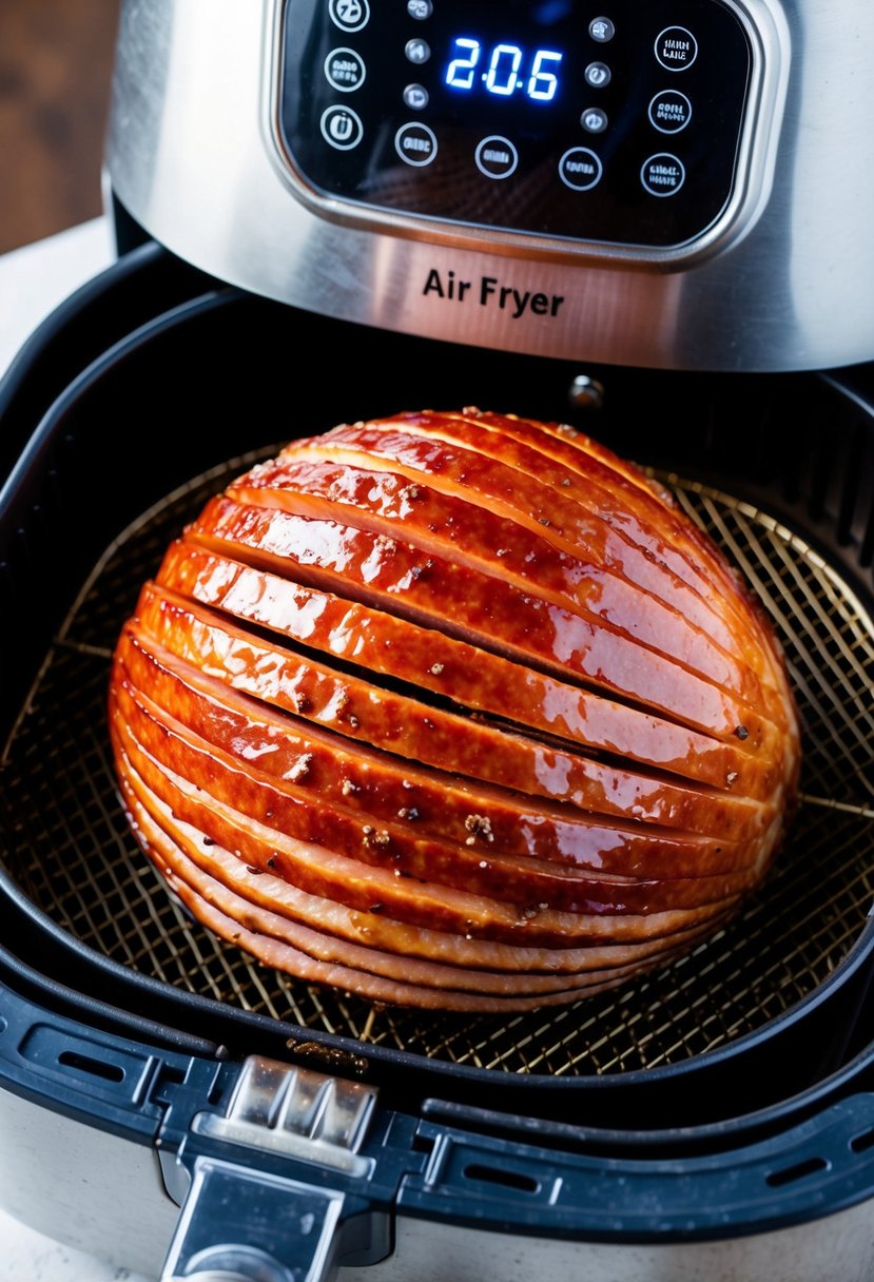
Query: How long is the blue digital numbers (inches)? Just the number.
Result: 1.3
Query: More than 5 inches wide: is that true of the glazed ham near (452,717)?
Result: Yes
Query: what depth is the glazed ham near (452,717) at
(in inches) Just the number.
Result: 23.4
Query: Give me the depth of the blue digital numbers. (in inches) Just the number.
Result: 24.9
